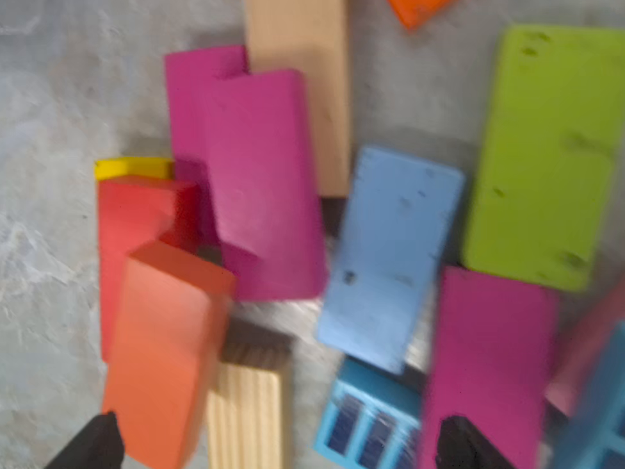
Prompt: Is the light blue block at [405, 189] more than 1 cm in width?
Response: yes

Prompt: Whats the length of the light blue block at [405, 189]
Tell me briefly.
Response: Around 6.2 cm, longest side.

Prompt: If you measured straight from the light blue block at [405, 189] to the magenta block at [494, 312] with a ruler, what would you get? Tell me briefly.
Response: About 4.0 cm, straight-line.

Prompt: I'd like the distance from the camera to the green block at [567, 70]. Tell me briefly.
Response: Roughly 10.8 cm.

